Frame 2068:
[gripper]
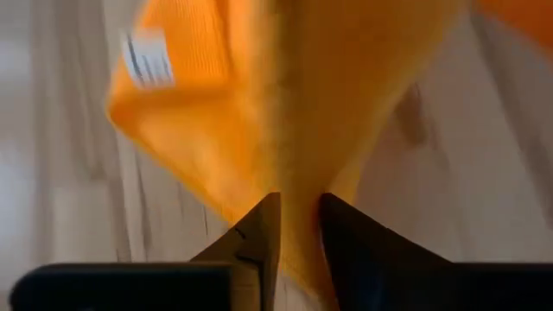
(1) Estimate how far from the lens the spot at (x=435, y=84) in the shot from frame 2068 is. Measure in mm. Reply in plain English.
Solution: The spot at (x=435, y=84) in the shot from frame 2068 sits about 157 millimeters away.
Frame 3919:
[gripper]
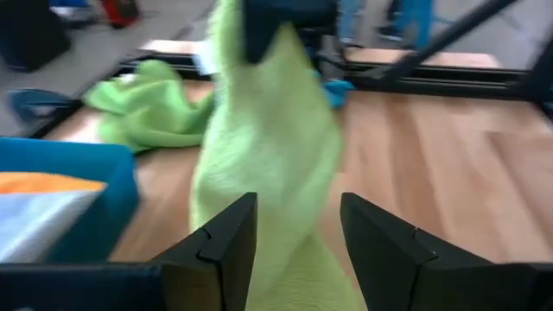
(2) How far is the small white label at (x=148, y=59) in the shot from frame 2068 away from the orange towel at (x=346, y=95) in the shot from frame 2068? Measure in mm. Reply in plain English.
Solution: Roughly 107 millimeters in a straight line.
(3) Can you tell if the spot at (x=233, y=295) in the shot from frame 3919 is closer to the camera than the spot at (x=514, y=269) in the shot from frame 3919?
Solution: No
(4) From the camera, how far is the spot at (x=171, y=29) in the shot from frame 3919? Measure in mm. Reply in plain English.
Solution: The spot at (x=171, y=29) in the shot from frame 3919 sits about 3367 millimeters away.
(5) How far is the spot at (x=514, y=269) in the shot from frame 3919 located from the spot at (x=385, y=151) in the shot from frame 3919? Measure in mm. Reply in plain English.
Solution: It's about 345 millimeters.
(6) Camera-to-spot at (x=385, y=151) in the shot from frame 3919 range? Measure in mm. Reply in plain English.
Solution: 365 millimeters, roughly.
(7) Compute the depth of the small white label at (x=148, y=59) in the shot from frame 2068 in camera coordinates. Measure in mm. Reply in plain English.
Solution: That's 150 millimeters.
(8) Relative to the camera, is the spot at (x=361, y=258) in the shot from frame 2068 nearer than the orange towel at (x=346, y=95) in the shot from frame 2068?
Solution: Yes
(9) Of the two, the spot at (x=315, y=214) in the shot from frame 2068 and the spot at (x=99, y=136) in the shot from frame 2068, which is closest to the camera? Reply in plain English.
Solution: The nearer one is the spot at (x=315, y=214) in the shot from frame 2068.
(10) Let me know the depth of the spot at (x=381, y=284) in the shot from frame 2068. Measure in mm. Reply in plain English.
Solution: I'd say 57 millimeters.
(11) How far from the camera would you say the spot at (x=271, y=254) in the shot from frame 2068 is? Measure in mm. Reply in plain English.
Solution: Maybe 70 millimeters.
